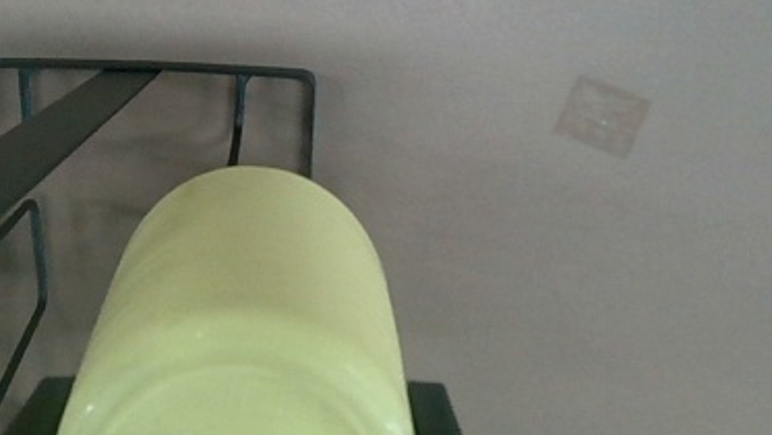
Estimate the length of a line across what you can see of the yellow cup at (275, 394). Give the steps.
True span ≈ 5.2 cm
Opposite edges: (71, 394), (404, 394)
Span in the image = 404 - 71 = 333 px
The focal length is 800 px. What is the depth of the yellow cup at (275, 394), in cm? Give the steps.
Distance from the camera = focal length · true span / span in the image = 800 · 5.2 / 333 = 12.5 cm
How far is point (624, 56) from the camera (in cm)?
29.1
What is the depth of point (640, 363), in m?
0.318
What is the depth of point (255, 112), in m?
0.298
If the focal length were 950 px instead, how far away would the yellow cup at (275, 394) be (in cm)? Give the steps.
Distance from the camera = focal length · true span / span in the image = 950 · 5.2 / 333 = 14.8 cm
